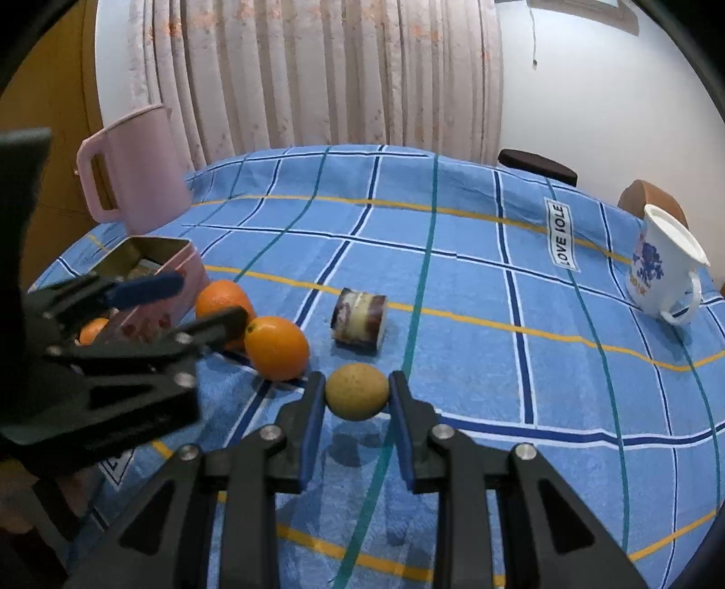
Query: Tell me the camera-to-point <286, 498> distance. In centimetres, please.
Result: Roughly 11 centimetres.
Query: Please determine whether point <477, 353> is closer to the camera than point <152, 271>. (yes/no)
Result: Yes.
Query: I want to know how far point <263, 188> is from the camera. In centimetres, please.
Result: Roughly 37 centimetres.
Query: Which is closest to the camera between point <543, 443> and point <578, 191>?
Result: Point <543, 443>.
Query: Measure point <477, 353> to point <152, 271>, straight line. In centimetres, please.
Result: Roughly 33 centimetres.
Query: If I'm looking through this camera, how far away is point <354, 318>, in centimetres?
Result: Roughly 16 centimetres.
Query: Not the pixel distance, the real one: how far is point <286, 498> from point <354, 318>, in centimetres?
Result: Roughly 10 centimetres.
